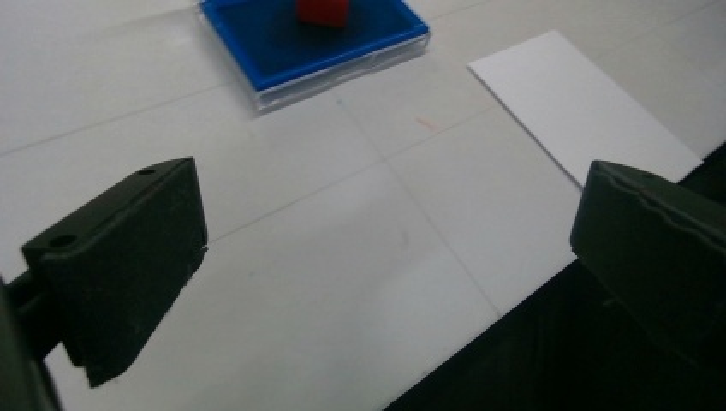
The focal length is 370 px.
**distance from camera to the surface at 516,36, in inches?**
Looks like 12 inches.

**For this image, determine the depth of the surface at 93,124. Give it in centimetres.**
The surface at 93,124 sits about 20 centimetres away.

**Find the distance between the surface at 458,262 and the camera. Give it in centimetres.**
I'd say 20 centimetres.

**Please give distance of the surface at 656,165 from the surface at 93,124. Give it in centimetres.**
Just about 36 centimetres.

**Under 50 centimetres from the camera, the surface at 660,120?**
Yes

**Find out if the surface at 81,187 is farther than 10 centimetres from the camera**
Yes

